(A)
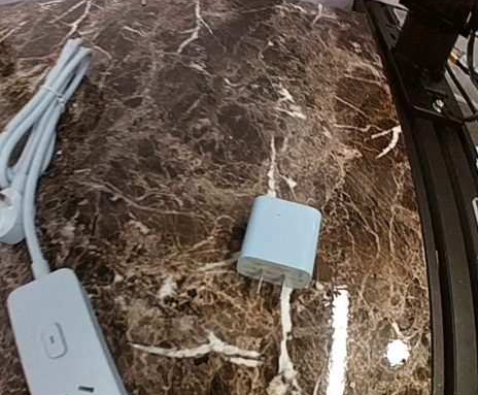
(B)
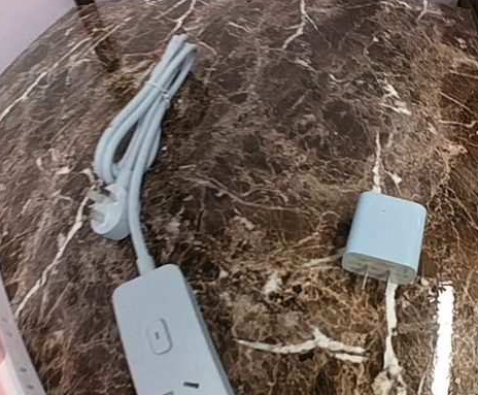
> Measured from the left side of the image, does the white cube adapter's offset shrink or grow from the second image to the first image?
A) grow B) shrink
B) shrink
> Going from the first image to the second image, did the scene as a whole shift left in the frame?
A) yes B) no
B) no
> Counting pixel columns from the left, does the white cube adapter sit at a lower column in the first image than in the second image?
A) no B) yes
B) yes
